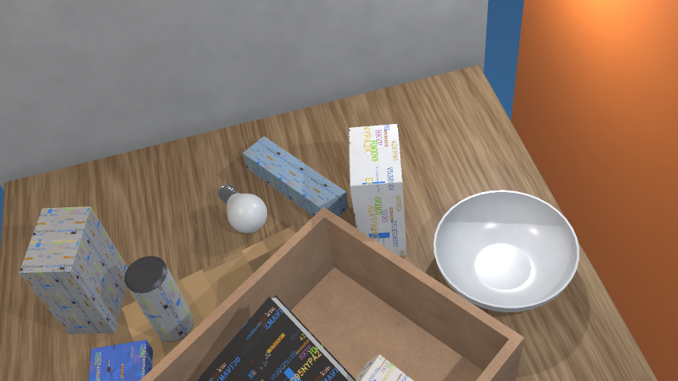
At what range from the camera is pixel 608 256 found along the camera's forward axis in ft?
3.671

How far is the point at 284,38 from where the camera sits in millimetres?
1124

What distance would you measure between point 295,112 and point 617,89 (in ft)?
1.698

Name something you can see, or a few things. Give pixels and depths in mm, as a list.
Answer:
- box (377, 184): 906 mm
- can (159, 298): 896 mm

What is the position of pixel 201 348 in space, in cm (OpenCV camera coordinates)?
(-16.2, 18.6, 86.2)

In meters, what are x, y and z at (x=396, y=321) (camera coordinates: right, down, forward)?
(0.076, 0.172, 0.962)

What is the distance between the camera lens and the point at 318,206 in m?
1.051

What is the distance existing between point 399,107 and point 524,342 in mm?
457

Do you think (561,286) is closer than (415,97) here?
Yes

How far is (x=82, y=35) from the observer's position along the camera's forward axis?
103.5 centimetres

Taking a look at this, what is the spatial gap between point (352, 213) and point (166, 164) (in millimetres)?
326

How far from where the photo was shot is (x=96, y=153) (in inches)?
47.46

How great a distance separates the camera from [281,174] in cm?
109.7

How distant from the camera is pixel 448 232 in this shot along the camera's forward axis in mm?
1010

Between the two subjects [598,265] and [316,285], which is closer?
[316,285]

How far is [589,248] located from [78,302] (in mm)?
781

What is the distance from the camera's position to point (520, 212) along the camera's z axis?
3.355 ft

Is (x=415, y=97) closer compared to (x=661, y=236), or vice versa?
(x=661, y=236)
